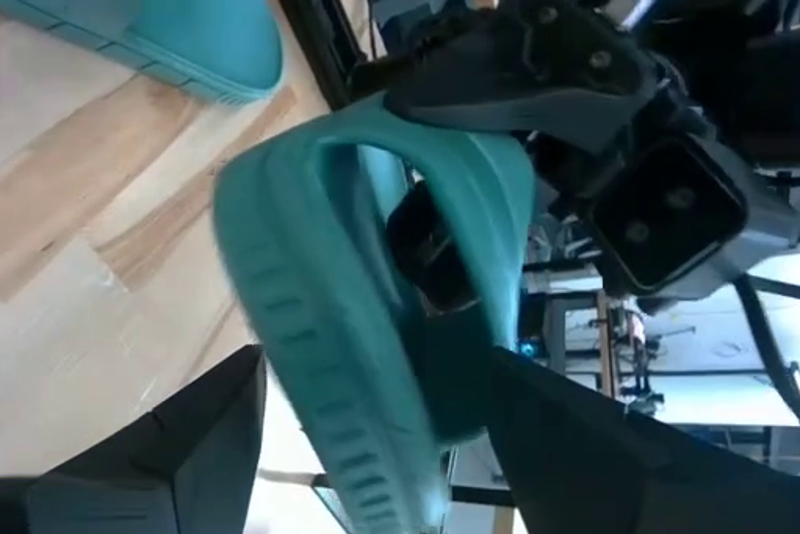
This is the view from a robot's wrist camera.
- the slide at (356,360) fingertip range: 0.5 inches.
